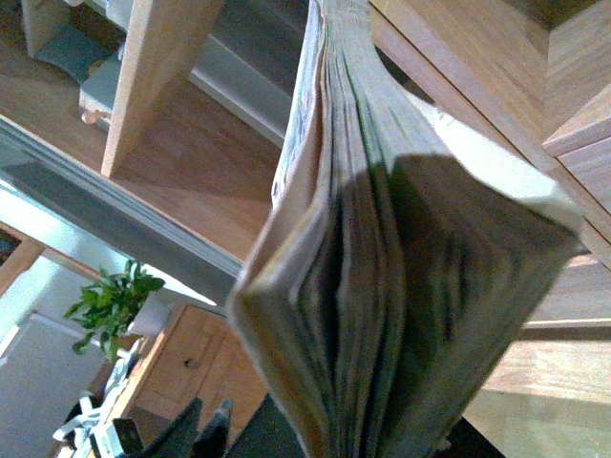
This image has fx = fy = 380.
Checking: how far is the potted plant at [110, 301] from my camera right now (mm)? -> ~1517 millimeters.
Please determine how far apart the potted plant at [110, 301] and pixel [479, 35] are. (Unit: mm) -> ~1583 millimeters.
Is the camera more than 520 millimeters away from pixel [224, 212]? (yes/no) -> Yes.
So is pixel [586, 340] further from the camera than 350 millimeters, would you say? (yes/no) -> Yes.
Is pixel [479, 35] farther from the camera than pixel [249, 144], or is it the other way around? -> Pixel [249, 144].
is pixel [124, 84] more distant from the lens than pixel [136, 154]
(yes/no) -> No.
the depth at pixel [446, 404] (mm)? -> ~64 millimeters.
